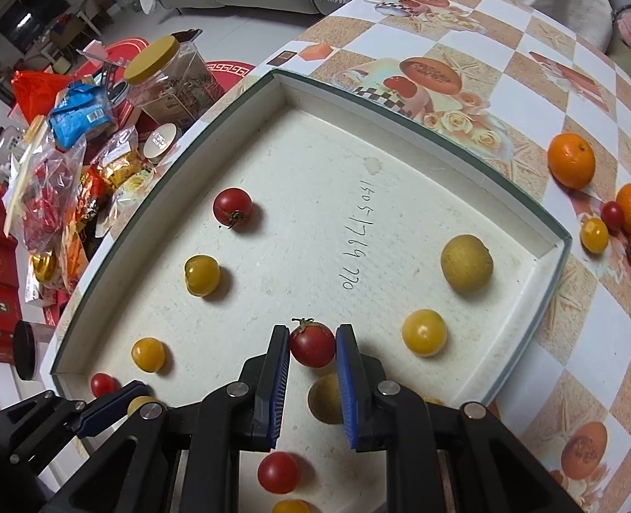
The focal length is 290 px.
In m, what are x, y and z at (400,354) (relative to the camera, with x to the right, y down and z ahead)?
(0.042, 0.048, 0.132)

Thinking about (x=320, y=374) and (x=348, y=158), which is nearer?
(x=320, y=374)

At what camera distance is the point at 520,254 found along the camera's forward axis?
133 millimetres

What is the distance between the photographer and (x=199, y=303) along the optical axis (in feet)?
0.52

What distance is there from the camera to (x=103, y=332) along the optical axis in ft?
0.56

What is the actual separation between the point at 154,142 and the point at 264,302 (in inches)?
15.72

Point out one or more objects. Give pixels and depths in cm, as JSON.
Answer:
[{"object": "shallow white tray", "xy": [411, 131], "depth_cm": 13.6}, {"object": "stem", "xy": [303, 324], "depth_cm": 12.1}]

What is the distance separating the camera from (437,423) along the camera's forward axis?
0.218 ft

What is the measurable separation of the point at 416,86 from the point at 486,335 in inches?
7.03

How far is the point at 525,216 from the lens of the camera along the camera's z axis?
0.383 ft

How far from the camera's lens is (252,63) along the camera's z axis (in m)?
1.04

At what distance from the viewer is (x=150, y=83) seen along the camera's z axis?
328mm

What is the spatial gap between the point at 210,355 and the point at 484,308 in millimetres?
153

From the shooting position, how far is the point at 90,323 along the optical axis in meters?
0.16

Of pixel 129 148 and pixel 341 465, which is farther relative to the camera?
pixel 129 148

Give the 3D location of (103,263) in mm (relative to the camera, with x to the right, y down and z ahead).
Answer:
(-138, 4, 149)

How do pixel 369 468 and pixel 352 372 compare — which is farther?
pixel 369 468

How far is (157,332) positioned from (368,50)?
0.28m
